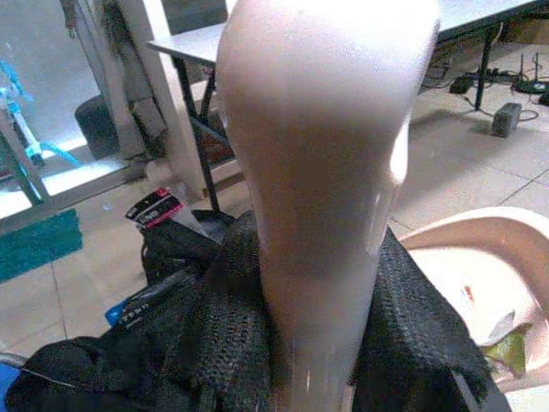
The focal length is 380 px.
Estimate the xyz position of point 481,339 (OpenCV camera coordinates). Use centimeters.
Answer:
(29.4, 19.0, 53.2)

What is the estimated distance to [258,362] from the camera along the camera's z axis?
56mm

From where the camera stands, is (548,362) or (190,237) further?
(190,237)

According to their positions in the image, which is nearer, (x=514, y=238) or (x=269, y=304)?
(x=269, y=304)

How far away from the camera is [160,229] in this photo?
906 millimetres

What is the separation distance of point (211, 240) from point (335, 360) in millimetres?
864

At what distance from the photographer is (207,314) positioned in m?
0.060

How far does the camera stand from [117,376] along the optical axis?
1.905 ft

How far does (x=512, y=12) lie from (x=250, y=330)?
90.9 cm

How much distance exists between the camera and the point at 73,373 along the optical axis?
22.41 inches

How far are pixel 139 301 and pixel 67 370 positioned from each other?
0.232 metres

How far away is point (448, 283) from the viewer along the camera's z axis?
576mm

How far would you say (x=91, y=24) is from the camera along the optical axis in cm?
137.2

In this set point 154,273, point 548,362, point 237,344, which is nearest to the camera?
point 237,344

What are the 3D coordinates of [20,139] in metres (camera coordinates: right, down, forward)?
(-1.049, -0.277, 1.537)

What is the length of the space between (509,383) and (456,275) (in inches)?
6.11

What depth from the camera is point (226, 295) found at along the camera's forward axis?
0.062 m

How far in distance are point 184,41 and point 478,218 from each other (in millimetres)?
750

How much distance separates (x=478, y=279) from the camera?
0.569 meters

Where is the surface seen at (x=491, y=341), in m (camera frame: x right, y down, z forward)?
(0.301, 0.188, 0.521)

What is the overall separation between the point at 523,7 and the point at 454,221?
49.2cm

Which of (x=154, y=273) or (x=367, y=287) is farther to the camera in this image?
(x=154, y=273)

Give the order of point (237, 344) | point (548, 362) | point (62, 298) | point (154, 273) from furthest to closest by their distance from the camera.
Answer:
point (62, 298), point (154, 273), point (548, 362), point (237, 344)
